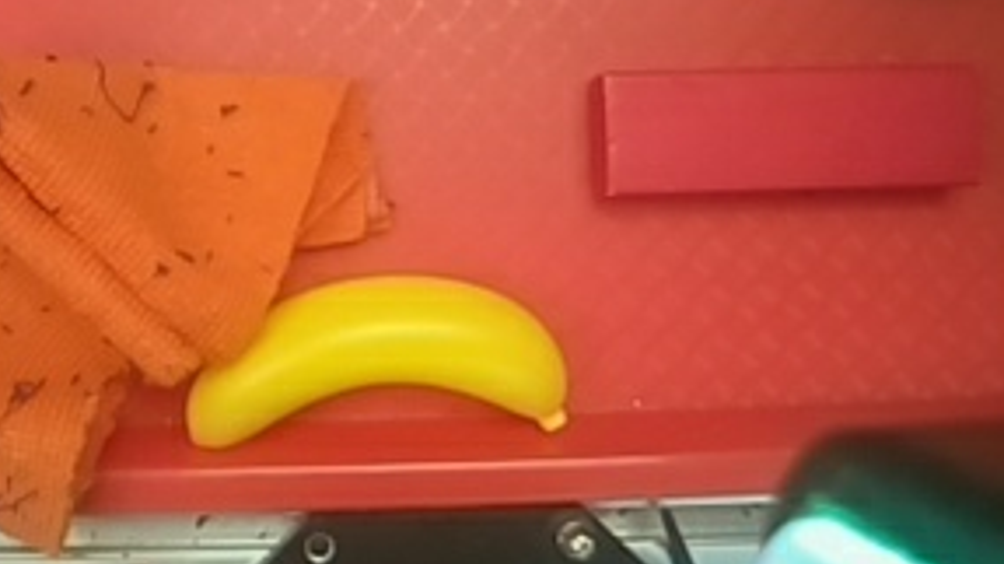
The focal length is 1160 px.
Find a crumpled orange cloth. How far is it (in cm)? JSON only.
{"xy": [85, 225], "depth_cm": 24.2}
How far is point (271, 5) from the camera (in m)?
0.28
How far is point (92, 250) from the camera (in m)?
0.24
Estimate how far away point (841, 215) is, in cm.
28.7
